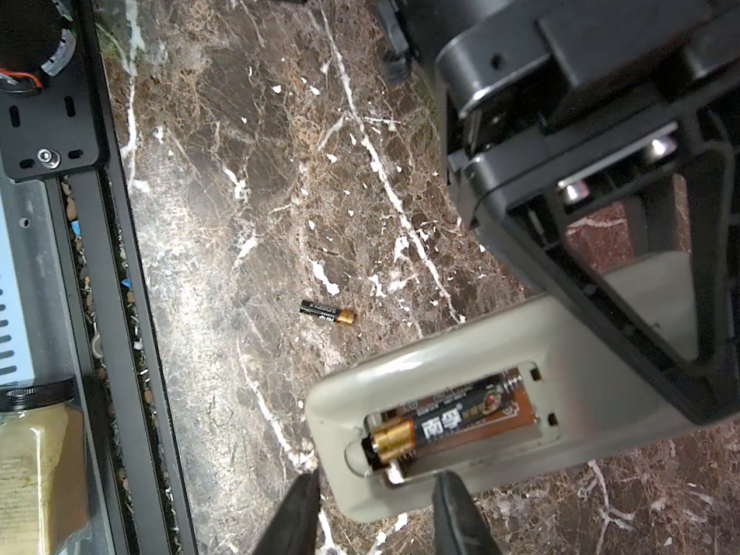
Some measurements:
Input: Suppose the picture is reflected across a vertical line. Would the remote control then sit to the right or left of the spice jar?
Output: left
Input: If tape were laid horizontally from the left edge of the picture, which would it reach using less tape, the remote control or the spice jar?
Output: the spice jar
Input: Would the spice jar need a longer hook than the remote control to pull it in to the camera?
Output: yes
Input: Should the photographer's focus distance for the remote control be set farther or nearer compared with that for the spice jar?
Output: nearer
